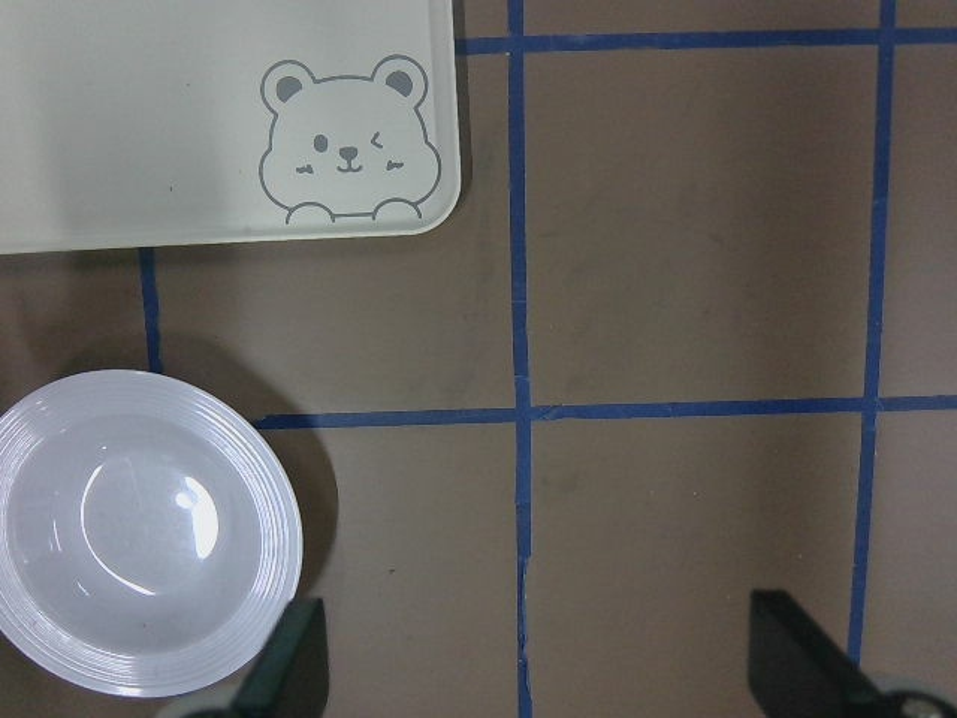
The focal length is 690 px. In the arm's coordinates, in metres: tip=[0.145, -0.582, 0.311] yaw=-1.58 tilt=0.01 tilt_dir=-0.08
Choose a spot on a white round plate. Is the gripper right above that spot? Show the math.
White round plate: at (151, 531)
Going straight down, the gripper lands at: (501, 407)
Gap right in the image ≈ -0.240 m
Gap up in the image ≈ -0.080 m
Image right, in the arm's axes = (cos(yaw), sin(yaw)) = (cos(-1.58), sin(-1.58)) = (-0.009, -1.000)
Image up, in the arm's axes = (-sin(yaw), cos(yaw)) = (1.000, -0.009)
Move = gap right · image right + gap up · image up = -0.240 · (-0.009, -1.000) + (-0.080) · (1.000, -0.009) = (-0.078, 0.241) m
Target = tip + move = (0.145, -0.582) + (-0.078, 0.241) = (0.067, -0.341) m
Distance to move = √((-0.078)² + 0.241²) = 0.253 m
Lined up (within 0.02 m)? 0.253 ≥ 0.02, so no
